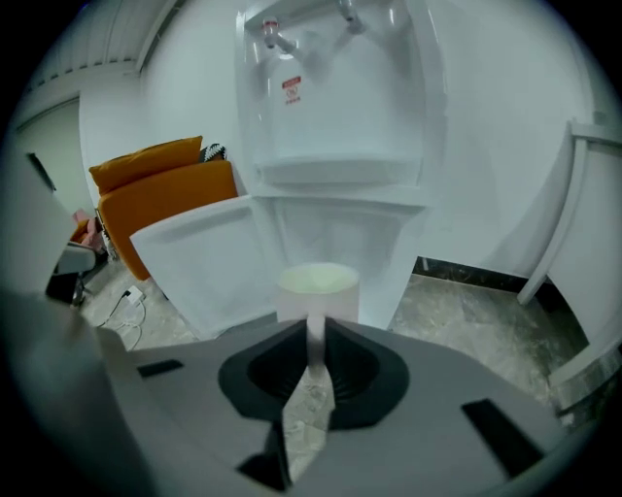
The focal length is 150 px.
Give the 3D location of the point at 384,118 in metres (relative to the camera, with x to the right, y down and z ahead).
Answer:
(0.085, -0.156, 0.133)

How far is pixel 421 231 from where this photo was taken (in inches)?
7.51

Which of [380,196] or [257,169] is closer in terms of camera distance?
[380,196]

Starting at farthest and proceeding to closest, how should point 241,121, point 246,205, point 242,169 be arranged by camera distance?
1. point 242,169
2. point 246,205
3. point 241,121

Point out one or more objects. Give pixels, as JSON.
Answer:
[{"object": "white water dispenser", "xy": [336, 127]}, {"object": "cup", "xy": [319, 287]}]

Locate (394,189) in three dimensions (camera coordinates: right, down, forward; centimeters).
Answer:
(9.1, -6.6, 14.9)

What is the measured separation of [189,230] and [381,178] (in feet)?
1.134

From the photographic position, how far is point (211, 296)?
325mm

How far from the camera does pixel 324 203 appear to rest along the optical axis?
0.242 m

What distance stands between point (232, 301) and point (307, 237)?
275 mm

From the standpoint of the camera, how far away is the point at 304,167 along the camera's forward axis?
0.160 metres

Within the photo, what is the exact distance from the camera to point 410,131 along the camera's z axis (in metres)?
0.122

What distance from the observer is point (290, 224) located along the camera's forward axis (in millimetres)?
312

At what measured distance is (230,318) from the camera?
383mm

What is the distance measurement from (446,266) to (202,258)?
0.831m

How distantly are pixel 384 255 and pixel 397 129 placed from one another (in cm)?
19.4

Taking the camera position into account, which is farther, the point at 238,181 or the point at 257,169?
the point at 238,181

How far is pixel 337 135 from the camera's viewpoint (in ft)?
0.555
